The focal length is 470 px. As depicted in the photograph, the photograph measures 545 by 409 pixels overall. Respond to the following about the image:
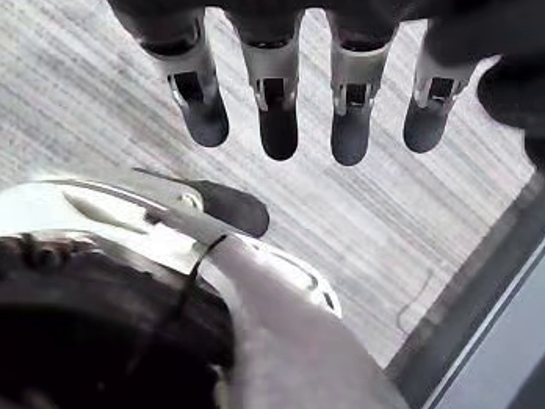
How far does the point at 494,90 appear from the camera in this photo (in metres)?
0.077

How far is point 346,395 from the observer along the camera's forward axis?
0.114m

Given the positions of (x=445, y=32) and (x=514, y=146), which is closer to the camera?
(x=445, y=32)

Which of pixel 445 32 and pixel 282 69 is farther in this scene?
pixel 282 69

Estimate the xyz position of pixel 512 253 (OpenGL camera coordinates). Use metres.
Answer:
(0.332, -0.066, -0.617)

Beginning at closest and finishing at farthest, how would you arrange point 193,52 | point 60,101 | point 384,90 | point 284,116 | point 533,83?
point 533,83, point 193,52, point 284,116, point 60,101, point 384,90

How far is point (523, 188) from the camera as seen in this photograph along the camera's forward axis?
688mm

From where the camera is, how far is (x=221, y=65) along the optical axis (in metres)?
0.601

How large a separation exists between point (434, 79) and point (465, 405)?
56.0 cm

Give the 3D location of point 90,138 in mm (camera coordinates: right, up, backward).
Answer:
(-203, 70, -582)

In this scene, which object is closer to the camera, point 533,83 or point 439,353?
point 533,83

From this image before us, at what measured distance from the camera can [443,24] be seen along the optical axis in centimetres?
7.1

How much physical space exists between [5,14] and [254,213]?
0.325 metres

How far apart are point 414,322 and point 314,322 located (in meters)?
0.593

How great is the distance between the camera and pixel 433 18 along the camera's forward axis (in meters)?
0.073

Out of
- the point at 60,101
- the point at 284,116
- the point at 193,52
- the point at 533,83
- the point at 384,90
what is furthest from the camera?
the point at 384,90

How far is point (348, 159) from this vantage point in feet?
0.579

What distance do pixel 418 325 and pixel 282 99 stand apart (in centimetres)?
60.5

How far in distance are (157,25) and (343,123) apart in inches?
2.95

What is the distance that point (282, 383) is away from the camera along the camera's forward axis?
111 millimetres

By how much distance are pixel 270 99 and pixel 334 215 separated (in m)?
0.495

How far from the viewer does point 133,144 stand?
23.35 inches

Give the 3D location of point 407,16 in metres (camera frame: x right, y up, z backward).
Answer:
(0.021, 0.028, -0.075)
